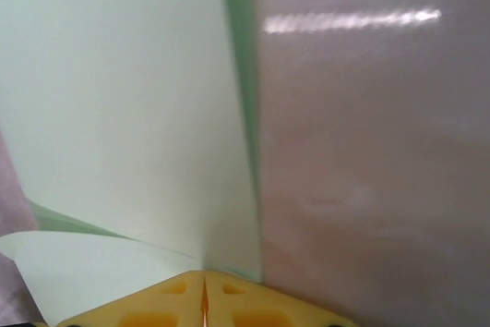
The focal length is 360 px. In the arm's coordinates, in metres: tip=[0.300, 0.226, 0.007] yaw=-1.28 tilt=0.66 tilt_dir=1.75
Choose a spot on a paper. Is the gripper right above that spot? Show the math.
Paper: at (113, 90)
Going straight down, the gripper lands at: (208, 287)
Offset right in the picture ≈ -0.026 m
Offset up in the picture ≈ 0.049 m
Picture right, in the arm's axes = (cos(yaw), sin(yaw)) = (cos(-1.28), sin(-1.28)) = (0.287, -0.958)
Picture up, in the arm's axes = (-sin(yaw), cos(yaw)) = (0.958, 0.287)
Move = offset right × picture right + offset up × picture up = -0.026 × (0.287, -0.958) + 0.049 × (0.958, 0.287) = (0.039, 0.039) m
New position = tip + move = (0.300, 0.226) + (0.039, 0.039) = (0.339, 0.265) m
Distance to move = √(0.039² + 0.039²) = 0.055 m
Lined up (within 0.02 m)? 0.055 ≥ 0.02, so no
